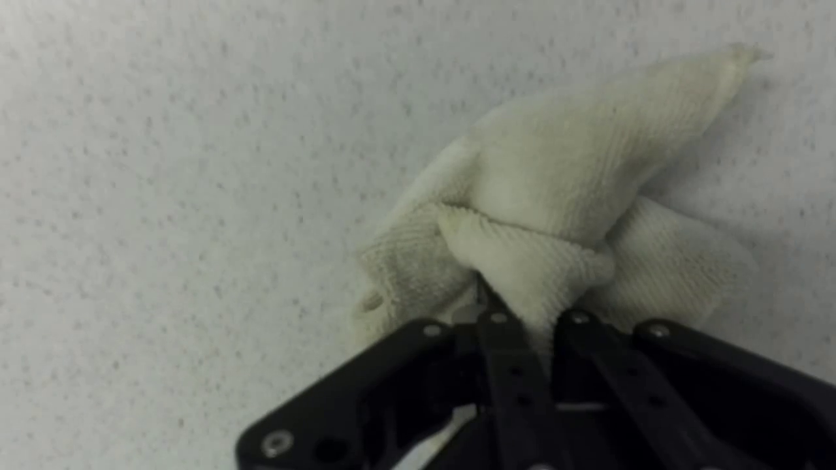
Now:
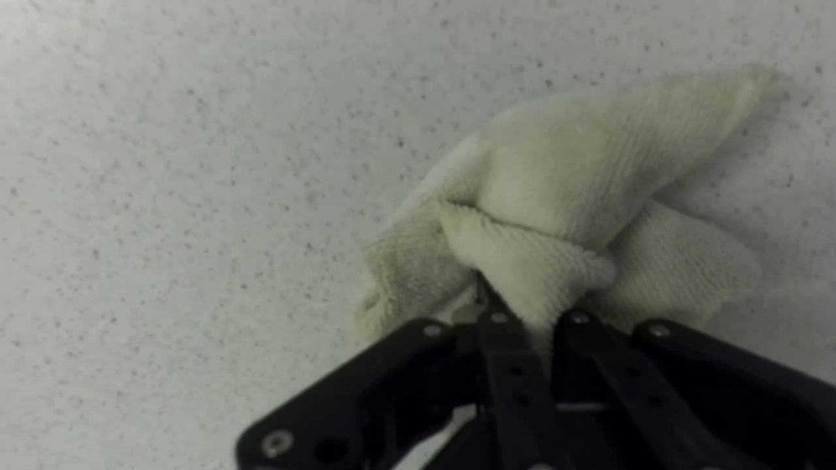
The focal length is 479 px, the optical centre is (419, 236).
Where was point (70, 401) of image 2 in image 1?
out of view
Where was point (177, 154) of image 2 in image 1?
[272, 348]
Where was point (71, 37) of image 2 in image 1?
[198, 249]
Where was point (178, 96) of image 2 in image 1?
[283, 304]
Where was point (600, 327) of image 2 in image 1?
on the gripper
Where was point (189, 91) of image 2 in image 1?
[294, 301]
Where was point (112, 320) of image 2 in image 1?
out of view
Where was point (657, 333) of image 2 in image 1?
on the gripper
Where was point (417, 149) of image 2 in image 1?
hidden
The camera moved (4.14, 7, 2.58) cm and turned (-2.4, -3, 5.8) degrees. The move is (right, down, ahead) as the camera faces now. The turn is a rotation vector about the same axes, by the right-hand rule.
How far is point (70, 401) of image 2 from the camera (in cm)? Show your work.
In image 1: out of view, so can't triangulate
Estimated depth ≈ 19.9 cm
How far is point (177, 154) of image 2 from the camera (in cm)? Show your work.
In image 1: (272, 348)
Lens distortion: small
Without the rotation = (272, 348) rotated by (2.4, 3, -5.8) degrees = (311, 338)
Parallax in y = 338 − 154 = 184 px
Pixels from centre = 338 − 236 = 102 px
Depth = (focal length × move down − pixels from centre × move ahead) / parallax = (479 × 7 − 102 × 2.58) / 184 = (3353 − 263.16) / 184 = 3089.84 / 184 = 16.8 cm
